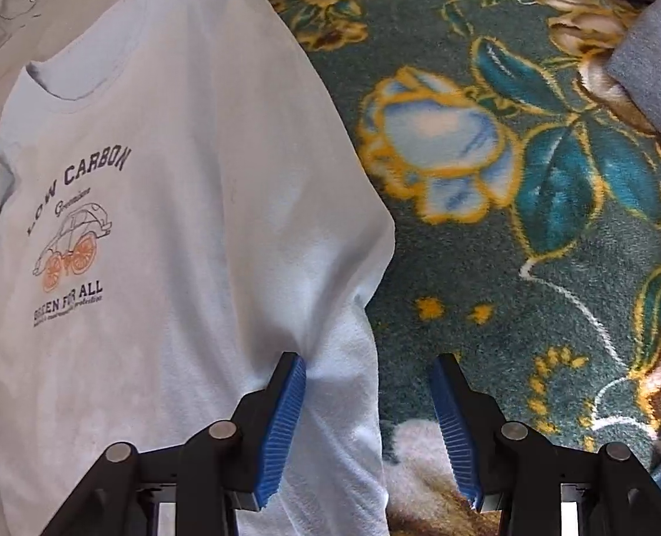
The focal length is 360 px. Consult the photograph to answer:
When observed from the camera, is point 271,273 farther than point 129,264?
No

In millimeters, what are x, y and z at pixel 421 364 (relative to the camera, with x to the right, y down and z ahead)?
(32, 35, 124)

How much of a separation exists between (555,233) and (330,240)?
0.290ft

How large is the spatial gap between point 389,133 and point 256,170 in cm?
6.1

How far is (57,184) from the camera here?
0.700 ft

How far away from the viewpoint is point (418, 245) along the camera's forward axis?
0.137 meters

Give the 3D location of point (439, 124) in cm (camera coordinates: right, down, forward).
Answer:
(4.8, -6.5, 14.8)

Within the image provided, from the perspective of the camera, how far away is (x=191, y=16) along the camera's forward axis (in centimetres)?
19.5

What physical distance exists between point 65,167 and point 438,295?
10.79 inches

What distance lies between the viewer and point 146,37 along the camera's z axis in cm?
20.5

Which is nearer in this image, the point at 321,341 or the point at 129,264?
the point at 321,341

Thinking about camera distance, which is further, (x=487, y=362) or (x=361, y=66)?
(x=361, y=66)

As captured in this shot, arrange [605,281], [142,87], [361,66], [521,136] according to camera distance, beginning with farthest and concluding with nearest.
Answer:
[142,87] > [361,66] > [521,136] > [605,281]

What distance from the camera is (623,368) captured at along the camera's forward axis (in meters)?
0.101

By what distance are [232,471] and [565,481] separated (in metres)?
0.075

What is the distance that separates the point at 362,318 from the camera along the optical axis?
0.125 metres

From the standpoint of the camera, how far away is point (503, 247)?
5.00 inches

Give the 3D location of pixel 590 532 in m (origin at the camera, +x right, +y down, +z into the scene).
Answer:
(0.054, 0.058, 0.047)

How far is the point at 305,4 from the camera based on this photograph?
7.78 inches

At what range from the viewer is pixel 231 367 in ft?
0.454

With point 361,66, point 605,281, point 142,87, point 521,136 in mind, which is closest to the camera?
point 605,281

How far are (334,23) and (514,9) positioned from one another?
0.370 ft

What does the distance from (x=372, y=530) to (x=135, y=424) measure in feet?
0.388
